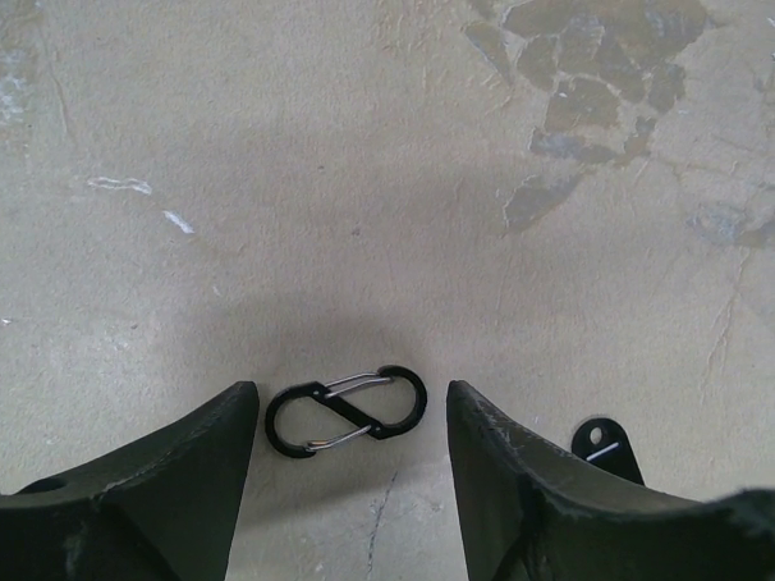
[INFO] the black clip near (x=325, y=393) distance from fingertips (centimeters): 1.3
